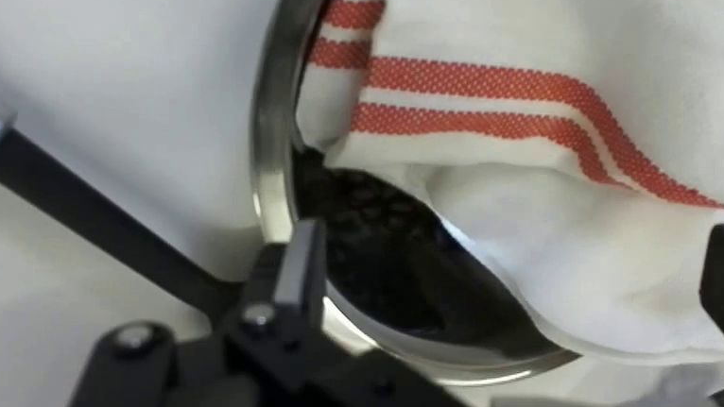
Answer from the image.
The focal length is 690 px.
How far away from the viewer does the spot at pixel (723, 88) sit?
0.177 m
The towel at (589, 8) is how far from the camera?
0.182 m
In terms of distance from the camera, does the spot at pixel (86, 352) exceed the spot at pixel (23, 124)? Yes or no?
yes
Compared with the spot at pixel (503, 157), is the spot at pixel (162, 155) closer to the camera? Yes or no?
no
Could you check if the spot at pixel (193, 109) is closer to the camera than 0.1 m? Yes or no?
no
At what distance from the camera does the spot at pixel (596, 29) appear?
0.185 m
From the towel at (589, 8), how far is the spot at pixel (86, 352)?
0.225 m
